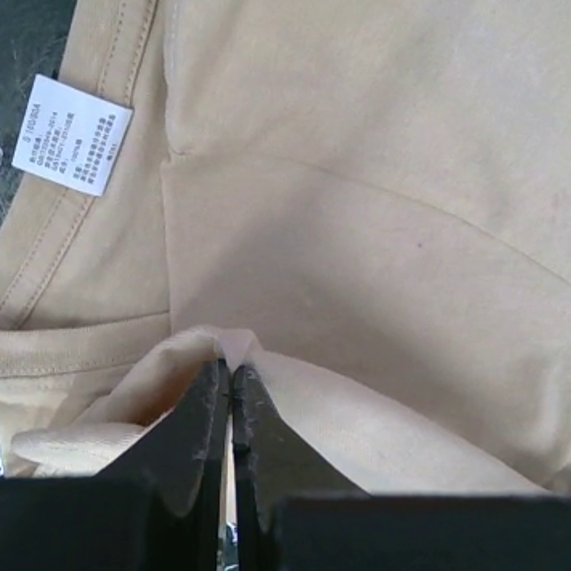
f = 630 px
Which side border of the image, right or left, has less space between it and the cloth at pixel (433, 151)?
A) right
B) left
A
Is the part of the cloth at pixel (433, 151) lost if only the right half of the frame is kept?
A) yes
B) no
B
